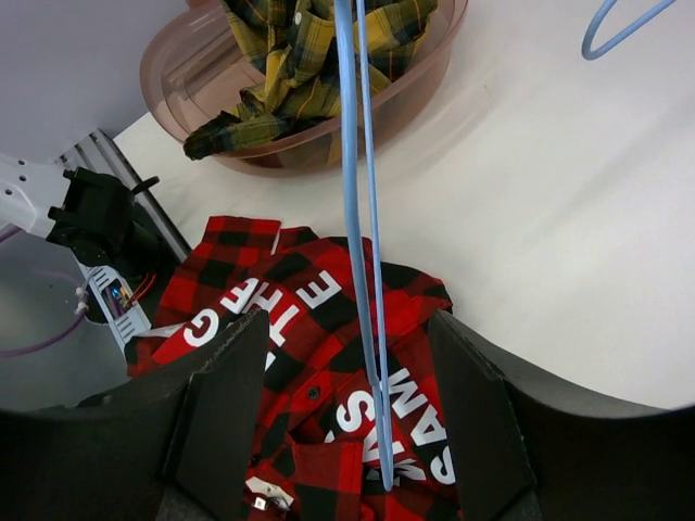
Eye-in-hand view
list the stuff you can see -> Black gripper fingers, a red and black plaid garment with white lettering, light-blue hangers, a translucent pinkish bin with yellow plaid fabric, a white table, and some robot hardware with wires.
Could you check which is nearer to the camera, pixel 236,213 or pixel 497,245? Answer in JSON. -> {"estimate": "pixel 497,245"}
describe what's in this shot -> A wrist or gripper camera looks down past two black fingers at plaid clothing on a white table, with a light-blue hanger in front and a translucent container behind.
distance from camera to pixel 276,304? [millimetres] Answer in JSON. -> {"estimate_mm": 396}
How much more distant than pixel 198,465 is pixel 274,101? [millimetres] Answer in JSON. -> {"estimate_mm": 392}
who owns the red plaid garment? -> Can't tell from the photo.
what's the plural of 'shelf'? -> The plural of 'shelf' is 'shelves'.
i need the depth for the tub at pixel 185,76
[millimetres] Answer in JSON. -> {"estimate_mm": 636}
